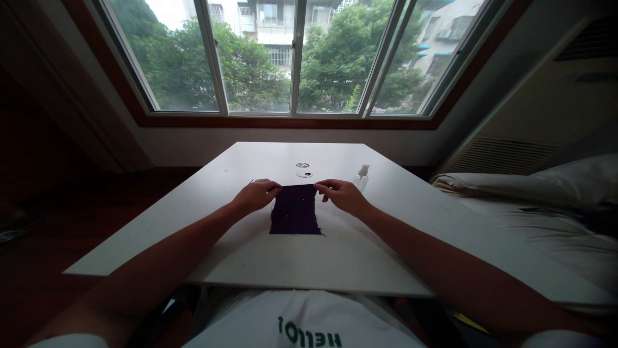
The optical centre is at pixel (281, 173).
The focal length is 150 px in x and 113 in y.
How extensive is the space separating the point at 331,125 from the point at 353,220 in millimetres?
1646

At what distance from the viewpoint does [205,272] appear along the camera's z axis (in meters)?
0.267

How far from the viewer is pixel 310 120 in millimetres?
1605

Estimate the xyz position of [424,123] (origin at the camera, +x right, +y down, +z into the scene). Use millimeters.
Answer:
(1620, -755, 1711)

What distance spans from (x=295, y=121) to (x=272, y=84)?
7219 millimetres

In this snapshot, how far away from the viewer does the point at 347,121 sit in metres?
1.591

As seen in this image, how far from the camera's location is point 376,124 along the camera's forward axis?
171.1 cm

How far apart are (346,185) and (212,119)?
1.763 metres

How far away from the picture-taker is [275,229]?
0.356 m

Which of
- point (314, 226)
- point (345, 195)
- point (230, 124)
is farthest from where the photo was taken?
point (230, 124)

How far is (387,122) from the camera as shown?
1.673 meters

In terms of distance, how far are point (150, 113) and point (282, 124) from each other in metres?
1.392

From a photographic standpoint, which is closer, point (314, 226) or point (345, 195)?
point (345, 195)

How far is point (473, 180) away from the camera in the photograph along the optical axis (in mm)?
1065

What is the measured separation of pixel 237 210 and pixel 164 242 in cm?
13.7

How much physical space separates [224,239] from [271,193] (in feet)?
0.556

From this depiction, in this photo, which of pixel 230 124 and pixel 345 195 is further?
pixel 230 124

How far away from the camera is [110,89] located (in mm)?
1318

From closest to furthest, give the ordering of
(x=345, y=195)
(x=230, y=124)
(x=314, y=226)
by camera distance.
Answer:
(x=345, y=195) < (x=314, y=226) < (x=230, y=124)

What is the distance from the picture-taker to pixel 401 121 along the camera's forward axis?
1.662 m

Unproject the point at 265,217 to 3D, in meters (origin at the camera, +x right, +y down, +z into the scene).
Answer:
(-0.043, 0.154, 0.392)

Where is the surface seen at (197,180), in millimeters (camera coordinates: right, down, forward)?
(-333, 38, 593)
